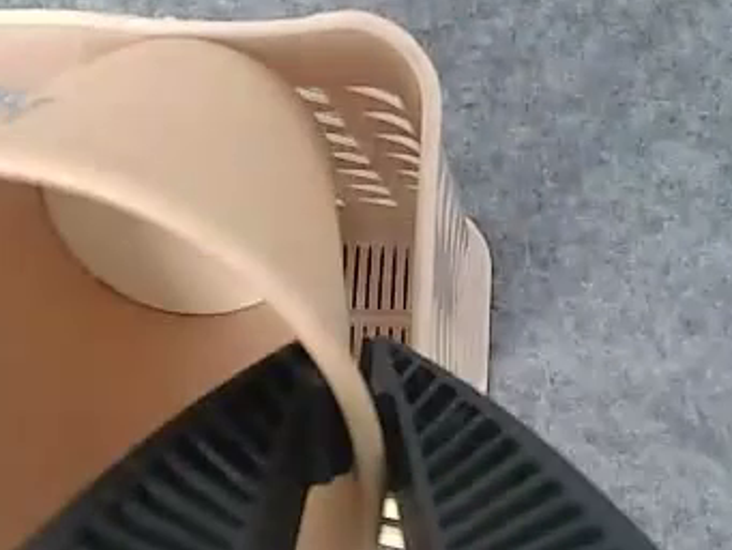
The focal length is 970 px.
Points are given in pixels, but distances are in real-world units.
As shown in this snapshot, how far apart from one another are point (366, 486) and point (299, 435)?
0.053ft

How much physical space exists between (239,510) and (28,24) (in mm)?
107

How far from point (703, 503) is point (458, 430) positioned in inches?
7.60

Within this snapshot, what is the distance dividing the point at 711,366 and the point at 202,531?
0.223 metres

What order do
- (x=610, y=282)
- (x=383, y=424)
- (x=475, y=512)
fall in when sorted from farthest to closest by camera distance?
(x=610, y=282) > (x=383, y=424) > (x=475, y=512)

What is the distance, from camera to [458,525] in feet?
0.327

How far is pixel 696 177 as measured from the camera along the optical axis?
29.5cm

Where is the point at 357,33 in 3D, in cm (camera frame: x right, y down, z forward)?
(-0.1, -4.0, 15.9)

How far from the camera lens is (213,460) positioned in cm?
10.6

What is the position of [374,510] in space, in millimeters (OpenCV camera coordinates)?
(1, 30, 128)

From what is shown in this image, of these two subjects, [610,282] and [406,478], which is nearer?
[406,478]

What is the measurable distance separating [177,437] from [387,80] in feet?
0.295

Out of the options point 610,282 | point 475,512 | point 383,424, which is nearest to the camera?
point 475,512

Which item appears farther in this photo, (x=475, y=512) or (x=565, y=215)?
(x=565, y=215)

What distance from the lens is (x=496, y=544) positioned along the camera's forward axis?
0.317 ft

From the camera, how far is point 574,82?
30.6 centimetres

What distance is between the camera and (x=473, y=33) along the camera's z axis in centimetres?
31.5

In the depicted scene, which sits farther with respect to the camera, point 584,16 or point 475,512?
point 584,16

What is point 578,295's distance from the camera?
29.6cm

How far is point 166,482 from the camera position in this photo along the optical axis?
10.3cm

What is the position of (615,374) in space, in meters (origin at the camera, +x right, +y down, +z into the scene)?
(0.074, 0.030, 0.291)

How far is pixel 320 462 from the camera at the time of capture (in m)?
0.122

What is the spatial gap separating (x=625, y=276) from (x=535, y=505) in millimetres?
205
